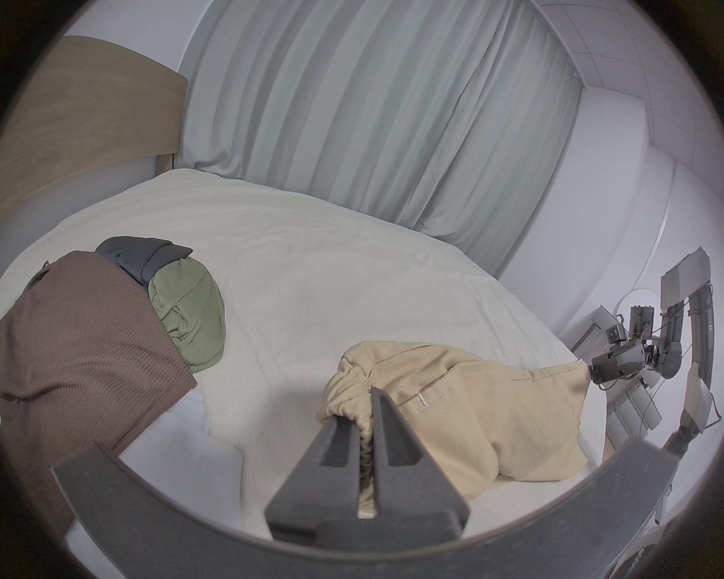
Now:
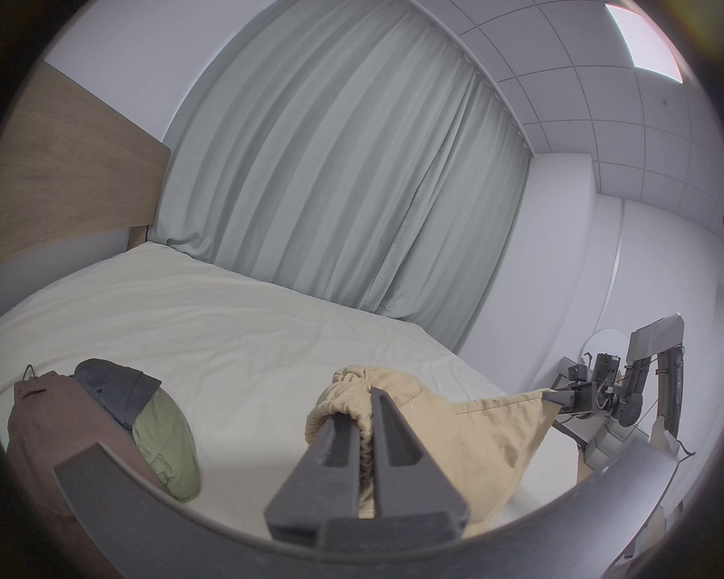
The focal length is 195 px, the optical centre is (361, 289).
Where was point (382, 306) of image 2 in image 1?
[421, 223]
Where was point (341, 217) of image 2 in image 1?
[376, 124]
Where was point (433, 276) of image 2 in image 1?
[476, 195]
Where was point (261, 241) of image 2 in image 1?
[293, 153]
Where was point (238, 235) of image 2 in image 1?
[268, 149]
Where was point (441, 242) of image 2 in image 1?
[485, 158]
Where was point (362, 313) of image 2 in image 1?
[400, 228]
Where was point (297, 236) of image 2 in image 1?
[330, 145]
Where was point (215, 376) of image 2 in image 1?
[252, 252]
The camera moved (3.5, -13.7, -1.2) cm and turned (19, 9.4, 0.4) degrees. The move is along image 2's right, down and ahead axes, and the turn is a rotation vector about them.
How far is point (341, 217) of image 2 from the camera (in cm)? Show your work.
Match in image 1: (376, 124)
Lens distortion: too large to triangulate
Depth by eye ≈ 112.7 cm
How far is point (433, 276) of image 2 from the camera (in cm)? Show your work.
Match in image 1: (476, 195)
Lens distortion: too large to triangulate
Depth by eye ≈ 151.5 cm
